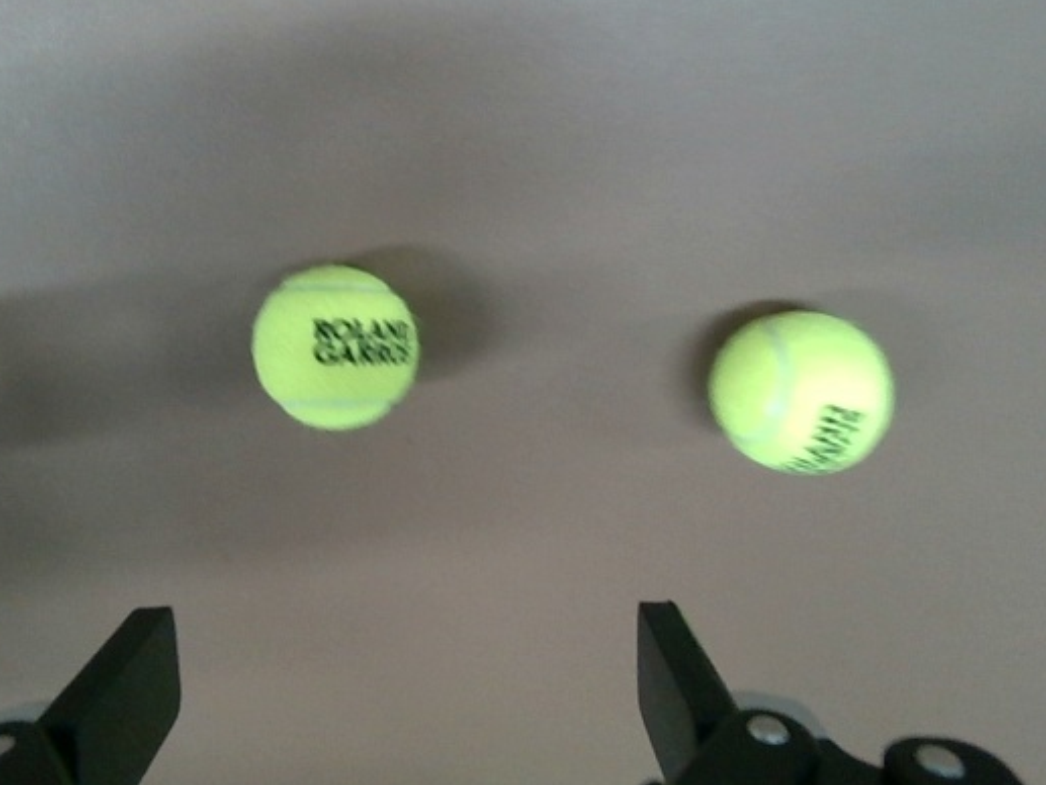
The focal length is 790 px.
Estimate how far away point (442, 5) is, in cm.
30.7
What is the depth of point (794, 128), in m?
0.318
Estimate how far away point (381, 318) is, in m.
0.314
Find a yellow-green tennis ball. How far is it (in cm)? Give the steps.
Location: (800, 391)
Edge pixels: (801, 312), (801, 472)
Size in the image = 472 - 312 = 160 px
Actual size ≈ 6.5 cm
Depth = focal length * actual size / size in the image = 790 * 6.5 / 160 = 32.1 cm
